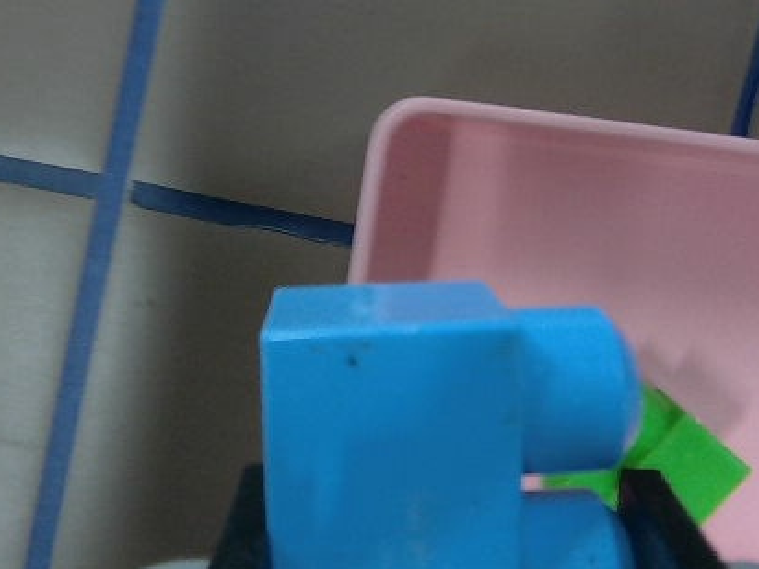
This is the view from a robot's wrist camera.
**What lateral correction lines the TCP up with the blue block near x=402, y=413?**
Left 0.4 in.

